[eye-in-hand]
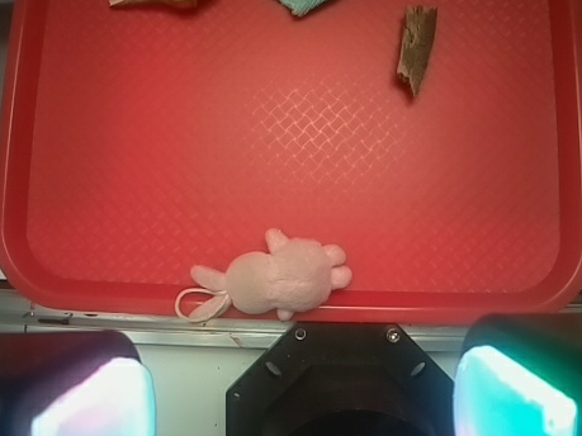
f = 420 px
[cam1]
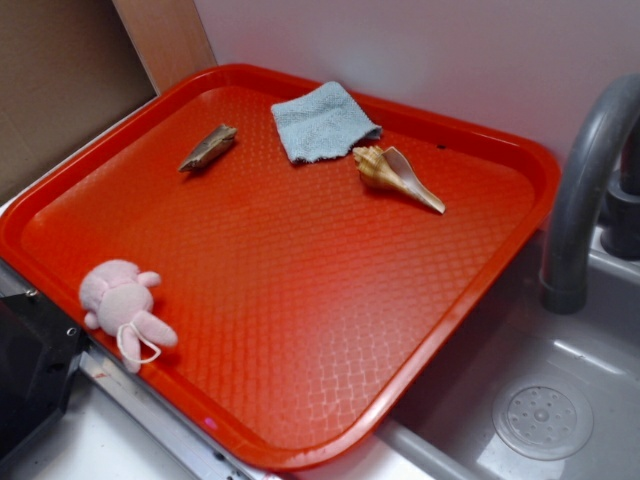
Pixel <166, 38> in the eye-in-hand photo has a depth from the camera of twelve inches.
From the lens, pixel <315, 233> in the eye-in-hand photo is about eleven inches away.
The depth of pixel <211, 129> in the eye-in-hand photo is twelve inches.
